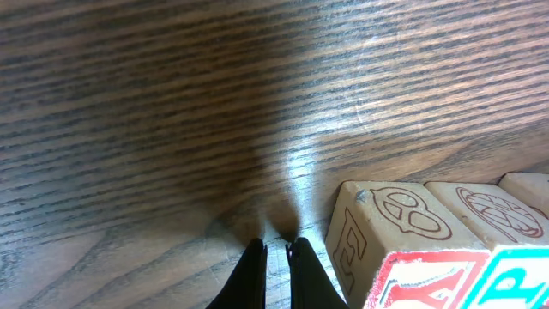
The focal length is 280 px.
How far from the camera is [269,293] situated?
0.113m

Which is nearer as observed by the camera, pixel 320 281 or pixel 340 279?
pixel 320 281

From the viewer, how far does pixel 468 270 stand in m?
0.071

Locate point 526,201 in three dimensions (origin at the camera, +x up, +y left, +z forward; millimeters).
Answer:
(-15, -82, 90)

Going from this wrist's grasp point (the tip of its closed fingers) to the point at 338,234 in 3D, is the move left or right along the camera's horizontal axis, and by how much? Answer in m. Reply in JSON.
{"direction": "right", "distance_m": 0.021}

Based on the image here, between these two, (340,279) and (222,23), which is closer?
(222,23)

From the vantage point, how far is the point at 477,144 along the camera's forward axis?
0.298 ft

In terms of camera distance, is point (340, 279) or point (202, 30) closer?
point (202, 30)

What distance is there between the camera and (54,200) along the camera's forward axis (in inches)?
3.17

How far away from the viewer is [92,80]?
67 millimetres

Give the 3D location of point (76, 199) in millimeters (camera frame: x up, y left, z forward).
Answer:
(-13, 59, 81)

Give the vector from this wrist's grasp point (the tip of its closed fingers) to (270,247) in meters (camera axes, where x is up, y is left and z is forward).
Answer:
(0.000, 0.001, 0.005)

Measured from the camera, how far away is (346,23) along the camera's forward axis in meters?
0.068

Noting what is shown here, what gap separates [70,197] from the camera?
0.081 metres

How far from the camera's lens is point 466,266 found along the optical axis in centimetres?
7.0

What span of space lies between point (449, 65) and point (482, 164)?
0.040 metres

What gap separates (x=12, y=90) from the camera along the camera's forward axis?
0.215 ft

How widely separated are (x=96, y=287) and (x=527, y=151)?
0.158m

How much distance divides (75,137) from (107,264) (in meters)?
0.048

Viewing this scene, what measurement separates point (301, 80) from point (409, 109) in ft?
0.112

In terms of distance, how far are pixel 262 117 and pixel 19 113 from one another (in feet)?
0.198

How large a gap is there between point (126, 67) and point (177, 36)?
0.015 m

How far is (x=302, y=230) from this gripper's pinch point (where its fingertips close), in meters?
0.013

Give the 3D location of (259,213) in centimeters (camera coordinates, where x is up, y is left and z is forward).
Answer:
(-1.9, 0.5, 9.2)
